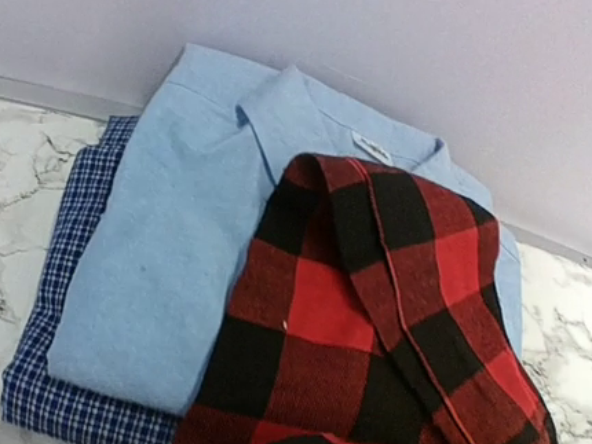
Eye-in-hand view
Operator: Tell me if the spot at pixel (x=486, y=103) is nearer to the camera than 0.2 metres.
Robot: No.
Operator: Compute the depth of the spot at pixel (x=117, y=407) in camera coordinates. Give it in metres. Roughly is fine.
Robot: 0.18 metres.
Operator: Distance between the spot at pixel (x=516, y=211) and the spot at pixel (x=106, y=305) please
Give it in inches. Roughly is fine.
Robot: 16 inches.
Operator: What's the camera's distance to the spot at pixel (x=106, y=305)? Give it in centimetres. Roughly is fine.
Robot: 18 centimetres.
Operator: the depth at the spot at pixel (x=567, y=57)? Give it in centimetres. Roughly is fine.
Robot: 29 centimetres.
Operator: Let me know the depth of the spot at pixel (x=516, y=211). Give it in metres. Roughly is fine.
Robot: 0.45 metres.
